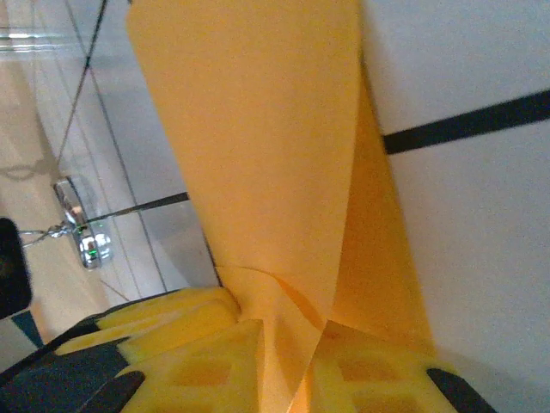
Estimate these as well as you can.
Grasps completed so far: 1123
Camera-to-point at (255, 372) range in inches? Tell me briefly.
Around 2.8 in.

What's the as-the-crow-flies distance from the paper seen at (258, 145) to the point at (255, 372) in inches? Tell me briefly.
~2.3 in

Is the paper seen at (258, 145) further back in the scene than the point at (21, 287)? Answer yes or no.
No.

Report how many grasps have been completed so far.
1123 grasps

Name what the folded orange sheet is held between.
the yellow gripper fingers

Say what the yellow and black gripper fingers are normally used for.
grasping and holding objects

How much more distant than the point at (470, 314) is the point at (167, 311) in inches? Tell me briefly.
3.1 in, approximately.

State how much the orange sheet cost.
can't tell from the photo

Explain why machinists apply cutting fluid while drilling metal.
It cools and lubricates the drill bit so that it cuts cleanly and lasts longer.

